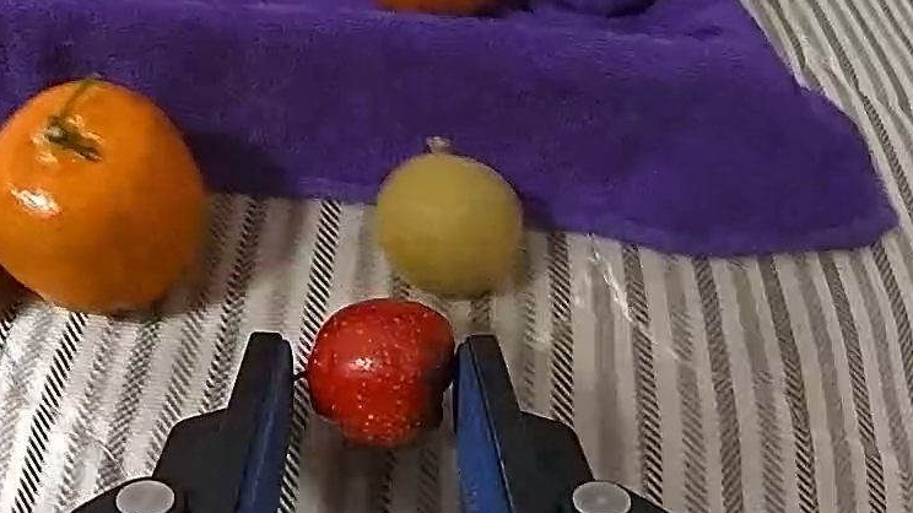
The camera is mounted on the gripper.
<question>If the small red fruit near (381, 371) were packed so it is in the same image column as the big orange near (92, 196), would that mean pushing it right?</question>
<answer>no</answer>
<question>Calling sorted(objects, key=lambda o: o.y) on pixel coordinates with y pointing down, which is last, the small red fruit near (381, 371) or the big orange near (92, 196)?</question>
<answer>the small red fruit</answer>
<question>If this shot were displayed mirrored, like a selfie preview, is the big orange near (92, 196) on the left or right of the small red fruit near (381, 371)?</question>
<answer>right</answer>
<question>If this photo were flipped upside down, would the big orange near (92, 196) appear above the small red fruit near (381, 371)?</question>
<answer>no</answer>
